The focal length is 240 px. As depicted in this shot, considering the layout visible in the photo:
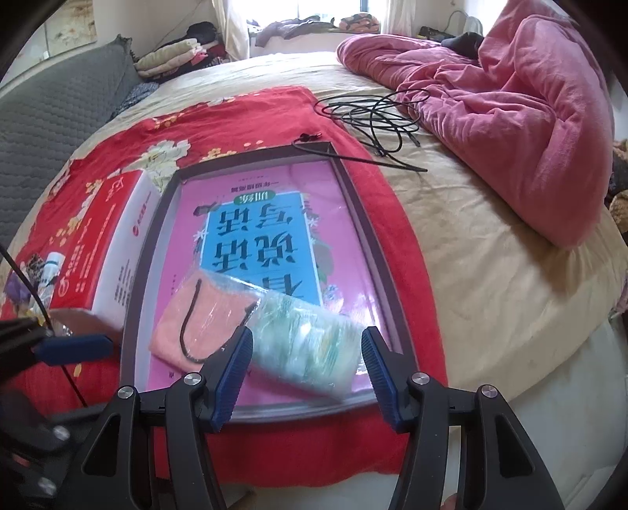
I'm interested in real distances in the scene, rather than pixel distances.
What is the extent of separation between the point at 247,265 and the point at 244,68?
1311 mm

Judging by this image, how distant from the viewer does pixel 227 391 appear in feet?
0.250

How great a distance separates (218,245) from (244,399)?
0.511 ft

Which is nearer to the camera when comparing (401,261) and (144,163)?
(401,261)

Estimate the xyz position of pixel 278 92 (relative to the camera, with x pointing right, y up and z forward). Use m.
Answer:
(-0.081, 0.470, 0.520)

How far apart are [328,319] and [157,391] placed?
0.122 m

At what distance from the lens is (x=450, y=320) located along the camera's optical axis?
0.629 ft

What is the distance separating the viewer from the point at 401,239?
222 mm

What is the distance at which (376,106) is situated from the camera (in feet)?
1.551

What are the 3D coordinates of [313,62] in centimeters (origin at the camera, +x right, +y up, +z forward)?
(1.9, 103.3, 89.2)

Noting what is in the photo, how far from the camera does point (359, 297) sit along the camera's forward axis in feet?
0.671

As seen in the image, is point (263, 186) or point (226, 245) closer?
point (226, 245)

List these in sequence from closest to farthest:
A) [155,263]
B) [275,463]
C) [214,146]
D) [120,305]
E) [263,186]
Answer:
1. [275,463]
2. [120,305]
3. [155,263]
4. [263,186]
5. [214,146]

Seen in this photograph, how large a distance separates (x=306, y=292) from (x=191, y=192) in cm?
22.1

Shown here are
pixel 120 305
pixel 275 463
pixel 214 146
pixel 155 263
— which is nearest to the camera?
pixel 275 463

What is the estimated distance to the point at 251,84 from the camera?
0.664m

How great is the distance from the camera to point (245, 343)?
10.5 cm

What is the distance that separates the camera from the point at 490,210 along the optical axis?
0.878ft

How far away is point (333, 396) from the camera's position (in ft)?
0.478

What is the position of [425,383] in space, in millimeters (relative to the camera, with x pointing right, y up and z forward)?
(41, -40, 71)

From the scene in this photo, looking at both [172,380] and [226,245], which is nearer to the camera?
[172,380]

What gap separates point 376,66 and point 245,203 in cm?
74.6

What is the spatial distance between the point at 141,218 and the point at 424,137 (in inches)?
19.01
